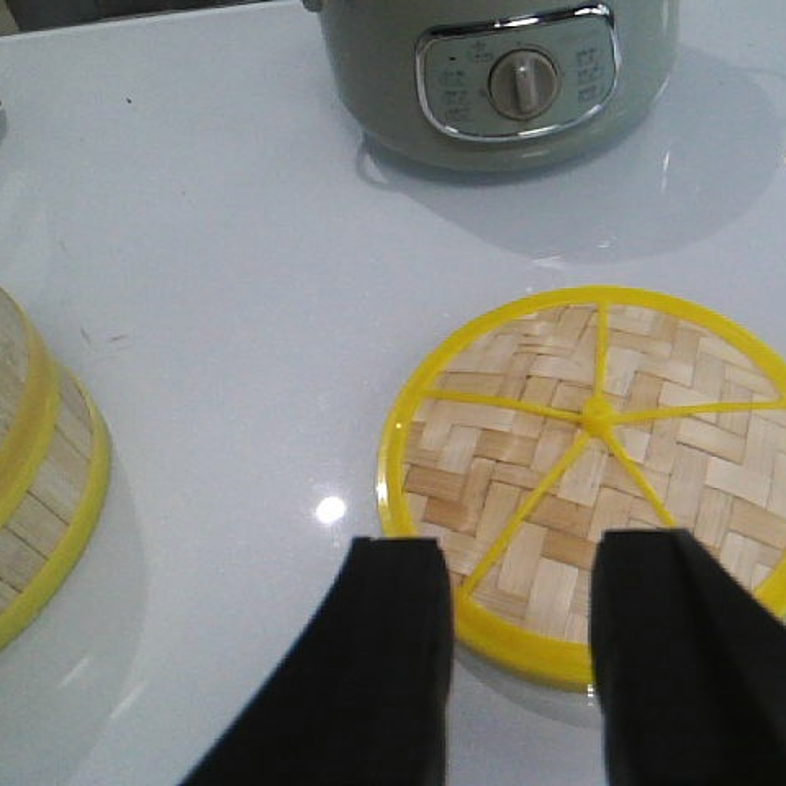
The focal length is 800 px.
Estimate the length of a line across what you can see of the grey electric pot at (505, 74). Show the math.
Real size: about 21.3 cm
Edges: (339, 85), (662, 85)
Size in the image = 662 - 339 = 323 px
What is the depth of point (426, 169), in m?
0.57
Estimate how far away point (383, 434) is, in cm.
41.4
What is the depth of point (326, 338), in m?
0.48
